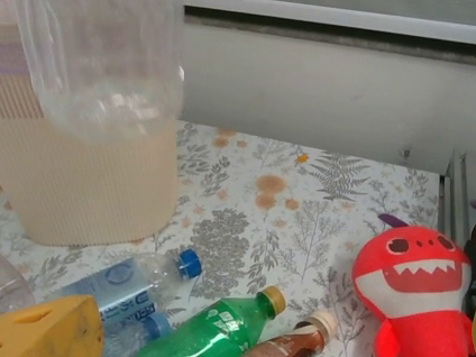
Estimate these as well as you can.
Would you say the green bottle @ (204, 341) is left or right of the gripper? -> left
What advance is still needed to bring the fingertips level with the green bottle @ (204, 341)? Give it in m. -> 0.221 meters
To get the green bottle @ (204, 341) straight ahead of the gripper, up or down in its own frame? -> down
